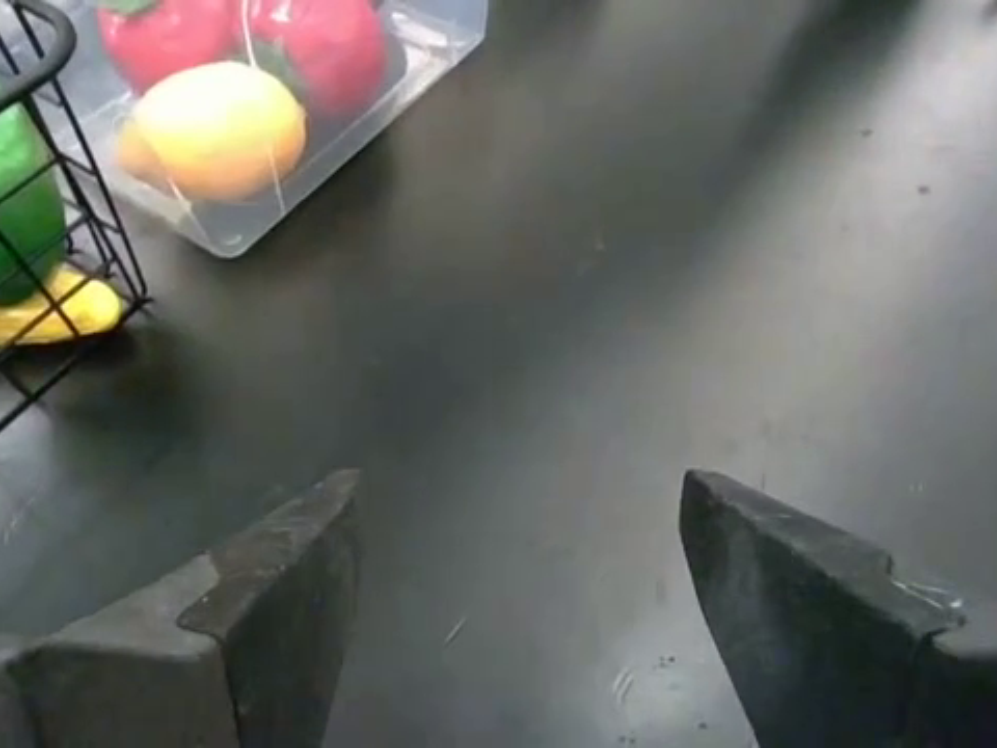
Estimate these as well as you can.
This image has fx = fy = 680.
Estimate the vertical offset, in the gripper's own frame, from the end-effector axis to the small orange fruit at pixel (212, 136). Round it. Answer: 6 centimeters up
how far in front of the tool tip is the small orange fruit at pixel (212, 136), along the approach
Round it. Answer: approx. 17 centimeters
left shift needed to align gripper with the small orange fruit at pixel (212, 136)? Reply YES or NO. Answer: YES
